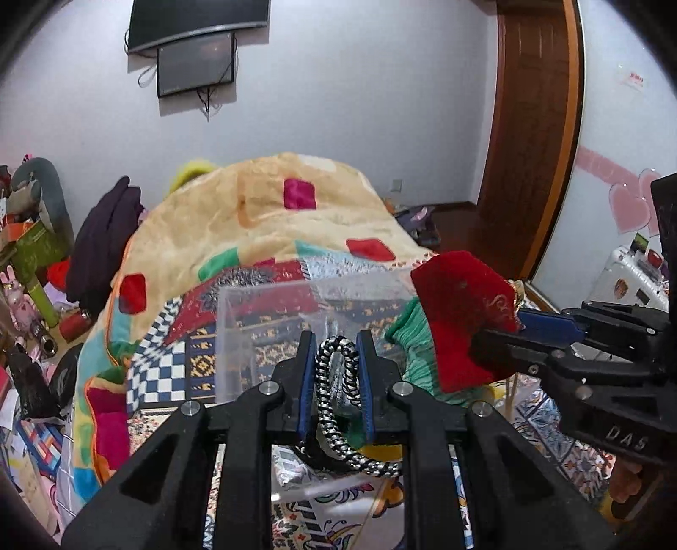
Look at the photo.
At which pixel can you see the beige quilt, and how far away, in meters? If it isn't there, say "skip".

262,220, 0.57 m

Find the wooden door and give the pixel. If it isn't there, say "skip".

533,140

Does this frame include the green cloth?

Yes.

